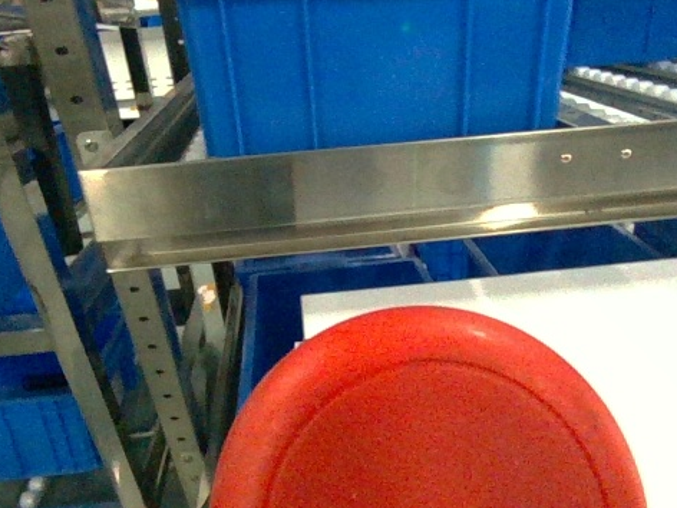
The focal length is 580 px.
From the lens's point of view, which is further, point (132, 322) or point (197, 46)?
point (132, 322)

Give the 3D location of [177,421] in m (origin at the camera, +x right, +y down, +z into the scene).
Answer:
(-0.244, 0.253, 0.865)

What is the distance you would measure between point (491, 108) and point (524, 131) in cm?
4.0

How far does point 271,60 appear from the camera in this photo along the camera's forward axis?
0.480 metres

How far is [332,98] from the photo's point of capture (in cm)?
50.2

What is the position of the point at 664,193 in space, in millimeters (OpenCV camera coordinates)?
(318, -60, 573)

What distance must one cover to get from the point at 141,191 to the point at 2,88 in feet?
0.694

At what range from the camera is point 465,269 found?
3.977 feet

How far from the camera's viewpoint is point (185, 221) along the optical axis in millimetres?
529

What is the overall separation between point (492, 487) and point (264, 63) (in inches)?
17.94

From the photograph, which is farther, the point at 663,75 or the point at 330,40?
the point at 663,75

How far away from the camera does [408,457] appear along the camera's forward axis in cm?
7.4

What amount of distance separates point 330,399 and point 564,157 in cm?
51.8

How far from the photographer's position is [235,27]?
465 mm

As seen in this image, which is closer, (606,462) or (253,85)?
(606,462)

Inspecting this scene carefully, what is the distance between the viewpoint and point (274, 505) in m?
0.073

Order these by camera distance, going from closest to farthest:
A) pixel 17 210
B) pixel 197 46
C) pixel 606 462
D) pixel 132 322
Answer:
pixel 606 462 < pixel 197 46 < pixel 17 210 < pixel 132 322

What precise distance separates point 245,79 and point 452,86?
0.586ft

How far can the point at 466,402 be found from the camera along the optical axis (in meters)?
0.074

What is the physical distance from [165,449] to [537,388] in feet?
3.637

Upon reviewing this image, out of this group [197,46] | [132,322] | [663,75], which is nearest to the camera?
[197,46]

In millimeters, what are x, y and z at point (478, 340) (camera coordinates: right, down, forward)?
(18, 11, 75)

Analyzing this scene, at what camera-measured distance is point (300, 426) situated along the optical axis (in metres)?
0.074
